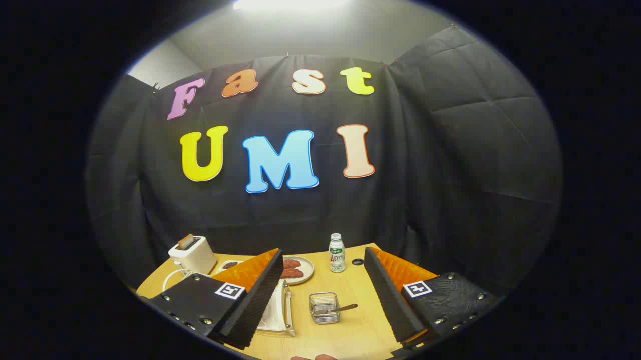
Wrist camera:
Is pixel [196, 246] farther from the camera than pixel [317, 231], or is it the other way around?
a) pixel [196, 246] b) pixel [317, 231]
b

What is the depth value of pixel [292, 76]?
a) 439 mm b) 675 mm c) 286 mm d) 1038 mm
b

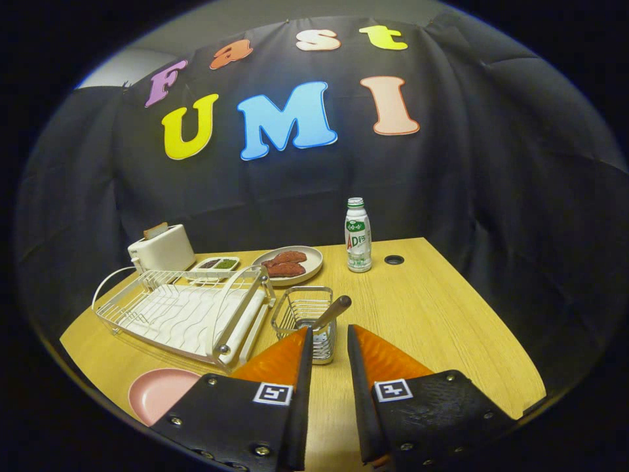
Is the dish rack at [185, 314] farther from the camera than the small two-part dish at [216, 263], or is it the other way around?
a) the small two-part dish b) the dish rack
a

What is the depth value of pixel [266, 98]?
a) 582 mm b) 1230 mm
a

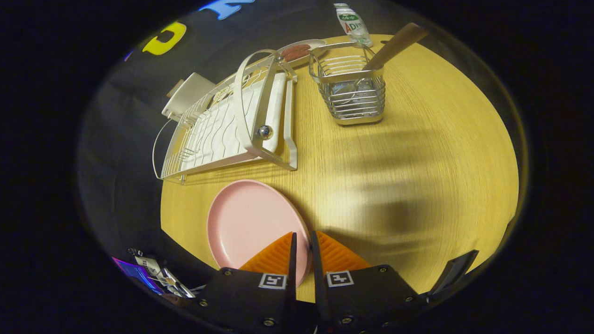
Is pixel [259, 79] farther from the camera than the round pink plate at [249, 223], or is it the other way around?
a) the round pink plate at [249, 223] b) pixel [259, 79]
b

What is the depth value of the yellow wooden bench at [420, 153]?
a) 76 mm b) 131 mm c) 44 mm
b

